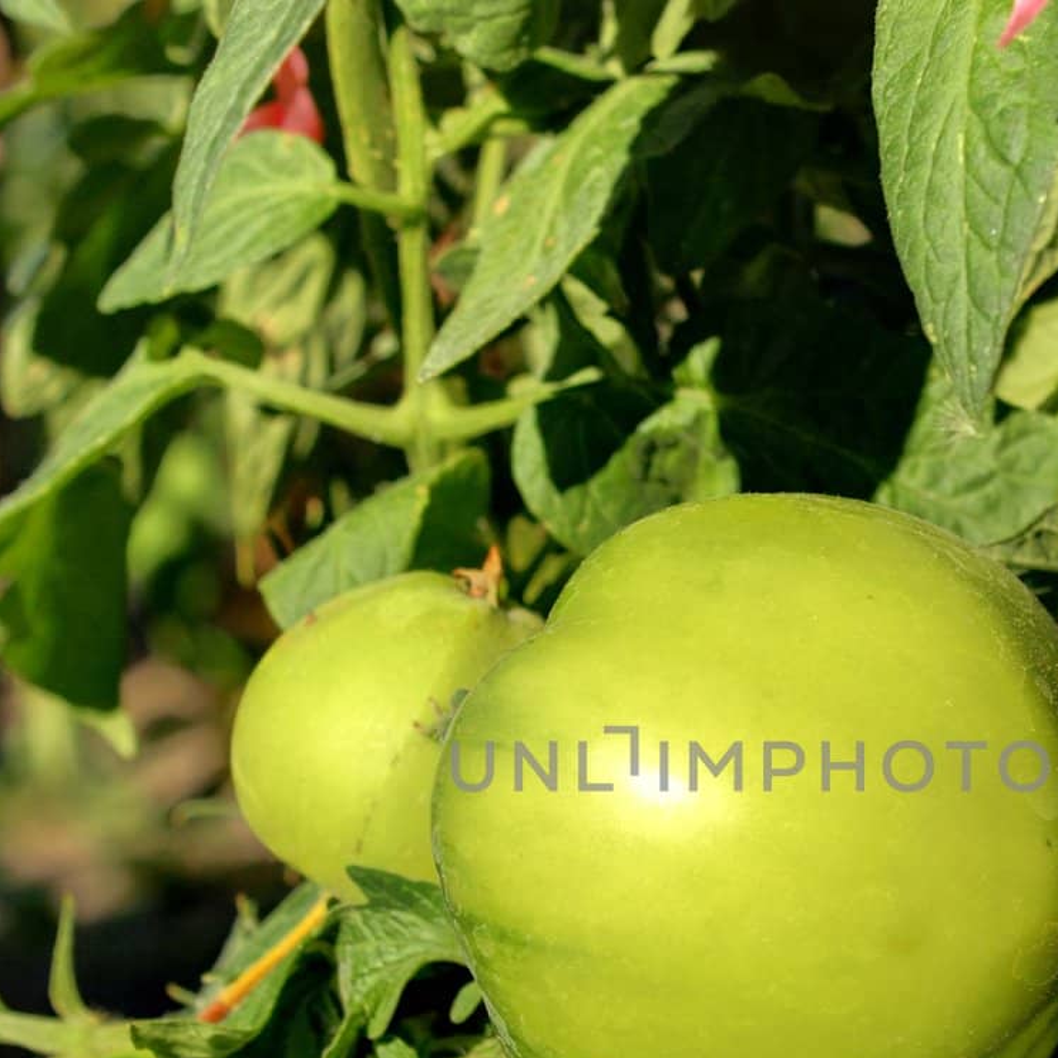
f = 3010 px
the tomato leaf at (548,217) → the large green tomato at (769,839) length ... 108 mm
